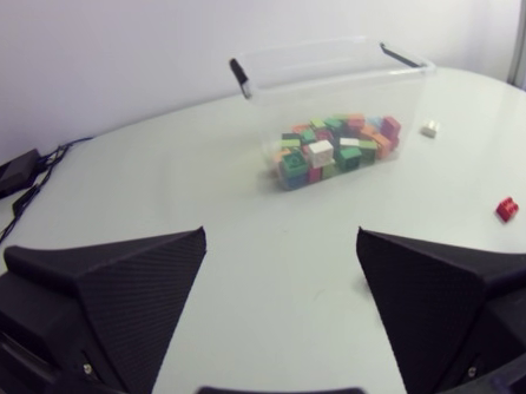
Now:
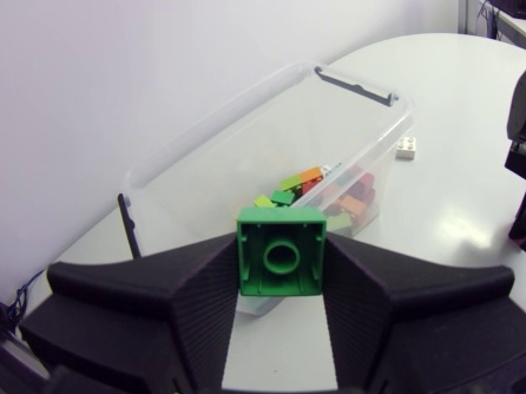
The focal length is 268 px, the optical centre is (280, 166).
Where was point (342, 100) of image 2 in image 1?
[393, 67]
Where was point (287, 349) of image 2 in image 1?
[300, 217]
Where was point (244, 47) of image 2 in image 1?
[333, 28]
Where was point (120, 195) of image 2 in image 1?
[234, 60]
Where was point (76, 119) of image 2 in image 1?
[192, 26]
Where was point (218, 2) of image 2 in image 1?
out of view
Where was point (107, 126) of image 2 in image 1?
[213, 42]
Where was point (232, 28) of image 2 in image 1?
[329, 11]
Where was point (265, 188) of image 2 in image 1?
[322, 115]
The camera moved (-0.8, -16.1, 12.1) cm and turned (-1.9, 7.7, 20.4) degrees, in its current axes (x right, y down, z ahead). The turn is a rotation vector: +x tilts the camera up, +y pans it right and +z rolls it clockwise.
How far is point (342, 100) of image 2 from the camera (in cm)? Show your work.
In image 1: (393, 67)
Lens distortion: too large to triangulate
Estimated depth ≈ 32.2 cm
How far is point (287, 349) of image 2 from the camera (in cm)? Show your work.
In image 1: (300, 217)
Lens distortion: too large to triangulate
Estimated depth ≈ 26.2 cm
